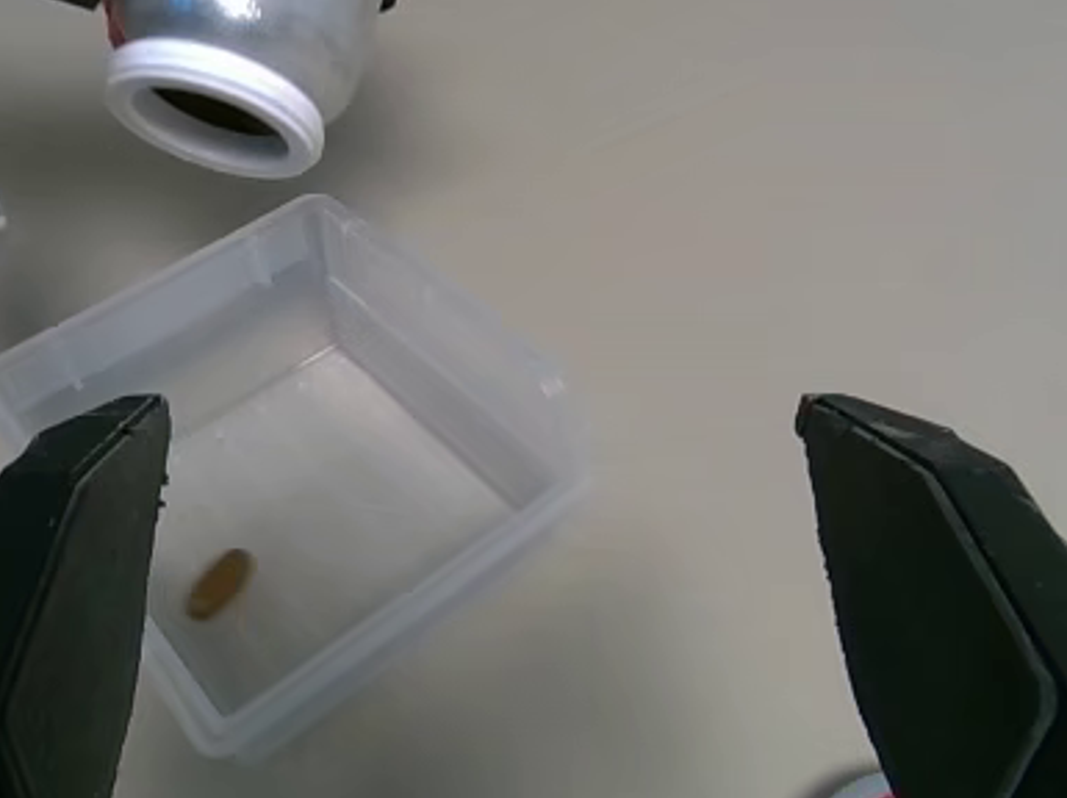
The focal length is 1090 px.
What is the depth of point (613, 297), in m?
0.302
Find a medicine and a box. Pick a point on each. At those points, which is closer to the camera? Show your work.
Medicine: at (225, 580), depth ≈ 25.5 cm
Box: at (372, 439), depth ≈ 28.4 cm
Depths: 25.5 < 28.4
Answer: medicine
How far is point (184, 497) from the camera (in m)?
0.277
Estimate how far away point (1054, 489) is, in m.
0.240
